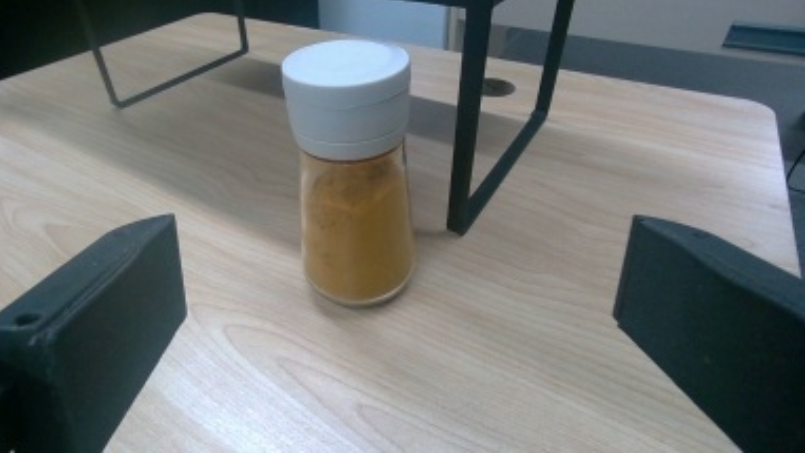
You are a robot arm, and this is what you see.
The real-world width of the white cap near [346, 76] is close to 0.06 m.
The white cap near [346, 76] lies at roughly 0.21 m from the camera.
